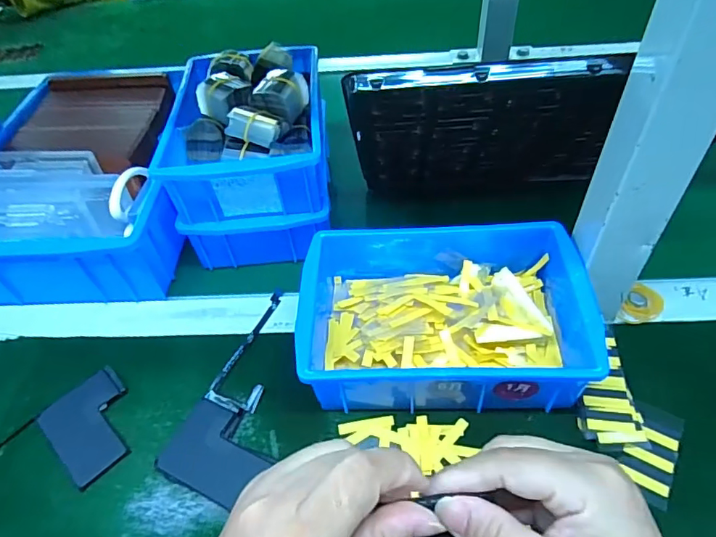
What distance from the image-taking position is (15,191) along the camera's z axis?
17.63 inches

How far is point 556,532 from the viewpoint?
20.3 centimetres

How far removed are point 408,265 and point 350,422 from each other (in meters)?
0.144

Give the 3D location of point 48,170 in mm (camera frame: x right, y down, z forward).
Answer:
(-292, -93, 470)

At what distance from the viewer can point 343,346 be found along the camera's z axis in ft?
1.246

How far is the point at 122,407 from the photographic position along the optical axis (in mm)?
383

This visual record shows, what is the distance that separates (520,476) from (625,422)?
16.7 centimetres

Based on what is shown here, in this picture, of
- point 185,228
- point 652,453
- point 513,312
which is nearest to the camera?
point 652,453

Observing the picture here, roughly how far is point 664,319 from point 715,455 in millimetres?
109

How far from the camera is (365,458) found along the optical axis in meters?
0.193

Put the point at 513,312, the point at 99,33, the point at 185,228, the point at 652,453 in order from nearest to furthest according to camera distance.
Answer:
the point at 652,453 → the point at 513,312 → the point at 185,228 → the point at 99,33

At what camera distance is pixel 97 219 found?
1.531ft

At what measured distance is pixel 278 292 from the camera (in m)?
0.454

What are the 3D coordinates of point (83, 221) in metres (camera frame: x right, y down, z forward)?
(-0.245, -0.042, 0.444)

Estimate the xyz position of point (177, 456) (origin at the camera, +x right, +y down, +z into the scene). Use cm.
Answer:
(-12.5, 13.0, 34.8)

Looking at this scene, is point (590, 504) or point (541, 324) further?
point (541, 324)

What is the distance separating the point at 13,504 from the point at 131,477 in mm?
79

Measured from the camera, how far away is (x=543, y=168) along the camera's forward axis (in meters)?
0.570

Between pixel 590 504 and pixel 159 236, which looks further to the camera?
pixel 159 236

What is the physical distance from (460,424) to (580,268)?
0.459 ft

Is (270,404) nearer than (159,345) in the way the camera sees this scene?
Yes

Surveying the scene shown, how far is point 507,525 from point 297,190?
283 mm

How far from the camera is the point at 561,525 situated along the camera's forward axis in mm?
202
